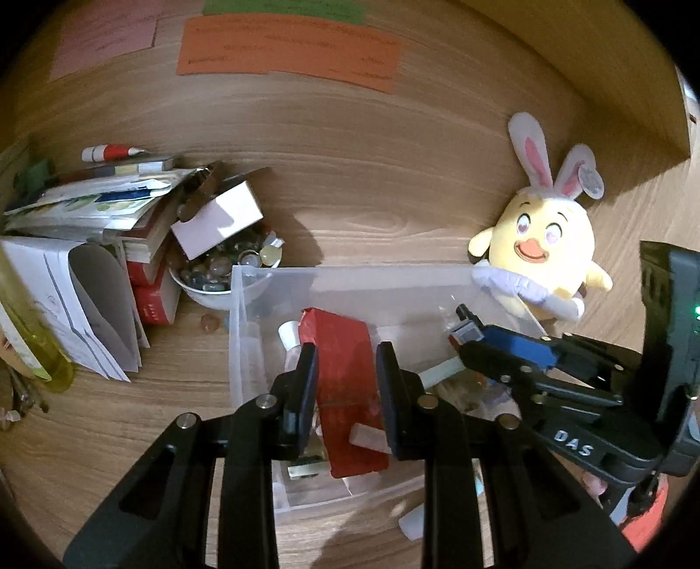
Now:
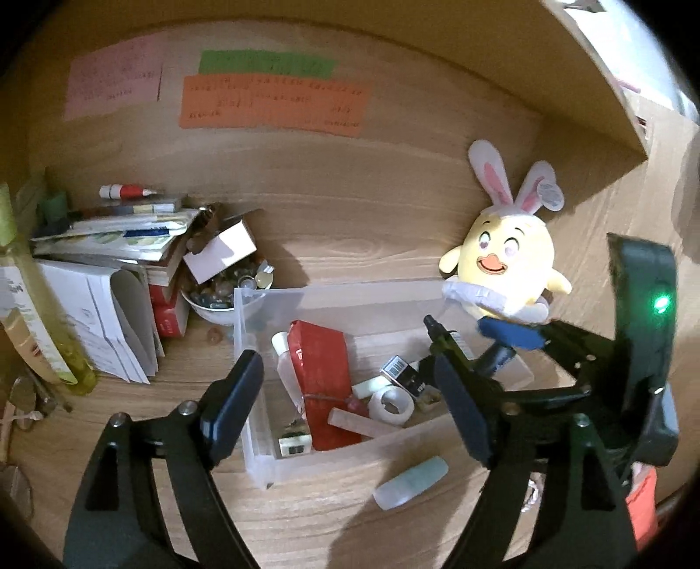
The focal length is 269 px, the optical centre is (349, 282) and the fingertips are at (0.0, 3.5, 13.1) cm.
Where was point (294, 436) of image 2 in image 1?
[308, 461]
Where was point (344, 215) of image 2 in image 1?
[368, 183]
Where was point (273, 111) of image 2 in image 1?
[291, 56]
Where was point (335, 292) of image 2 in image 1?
[355, 273]
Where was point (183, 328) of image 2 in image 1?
[171, 314]
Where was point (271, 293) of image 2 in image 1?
[278, 273]
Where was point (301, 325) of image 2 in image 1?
[316, 313]
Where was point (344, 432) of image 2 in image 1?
[367, 452]
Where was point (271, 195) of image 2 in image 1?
[284, 156]
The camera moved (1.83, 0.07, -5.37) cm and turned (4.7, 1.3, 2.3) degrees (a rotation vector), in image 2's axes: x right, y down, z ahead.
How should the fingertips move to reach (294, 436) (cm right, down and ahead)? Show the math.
Same point in image 1: (308, 461)
Lens distortion: too large to triangulate
Depth ≈ 17.3 cm
Right of the camera ≈ -4.1 cm
Down from the camera ≈ 11.4 cm
From the fingertips = (right, down, depth) - fingertips = (-4.1, 11.4, 17.3) - (0.0, 3.5, 13.1) = (-4.1, 7.9, 4.2) cm
If I closed now, would that point be between the fingertips? no
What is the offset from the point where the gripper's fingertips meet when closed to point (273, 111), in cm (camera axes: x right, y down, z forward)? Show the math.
Same point in image 1: (291, 56)
Lens distortion: too large to triangulate
Depth ≈ 24.2 cm
Right of the camera ≈ -8.4 cm
Down from the camera ≈ -18.7 cm
From the fingertips = (right, down, depth) - fingertips = (-8.4, -18.7, 24.2) - (0.0, 3.5, 13.1) = (-8.4, -22.2, 11.1) cm
If I closed now, would that point be between the fingertips? no
